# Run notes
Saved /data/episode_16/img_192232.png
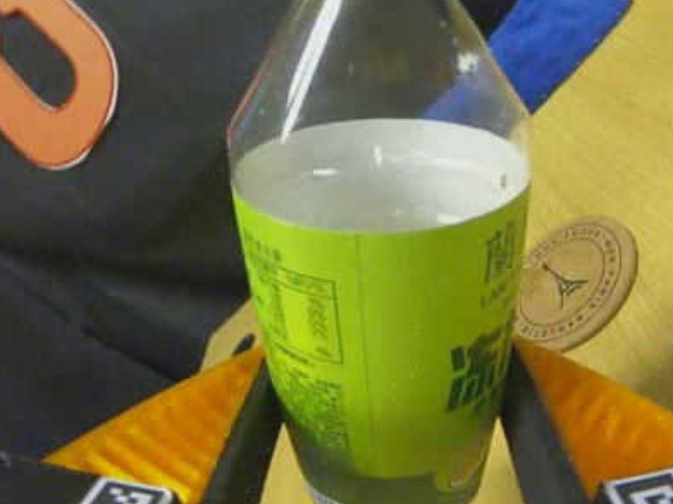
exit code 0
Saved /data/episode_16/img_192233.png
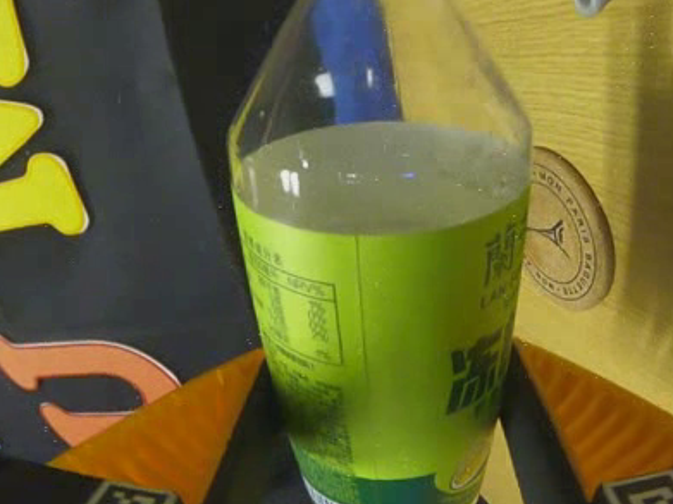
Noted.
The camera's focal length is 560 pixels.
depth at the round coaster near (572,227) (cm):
31.0
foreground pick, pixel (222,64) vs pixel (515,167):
pixel (515,167)
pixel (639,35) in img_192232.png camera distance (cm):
35.9
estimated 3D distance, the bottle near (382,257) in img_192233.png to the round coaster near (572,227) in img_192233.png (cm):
26.4
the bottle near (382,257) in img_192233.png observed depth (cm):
8.4
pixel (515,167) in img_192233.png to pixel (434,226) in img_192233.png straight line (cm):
2.0
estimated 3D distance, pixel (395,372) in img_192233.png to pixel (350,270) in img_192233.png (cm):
2.6
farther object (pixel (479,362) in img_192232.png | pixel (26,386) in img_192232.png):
pixel (26,386) in img_192232.png
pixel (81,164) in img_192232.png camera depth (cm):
70.0
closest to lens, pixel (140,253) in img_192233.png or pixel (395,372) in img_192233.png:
pixel (395,372) in img_192233.png
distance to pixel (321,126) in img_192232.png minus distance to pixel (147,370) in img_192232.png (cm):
-78.2
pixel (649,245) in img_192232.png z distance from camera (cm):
25.9
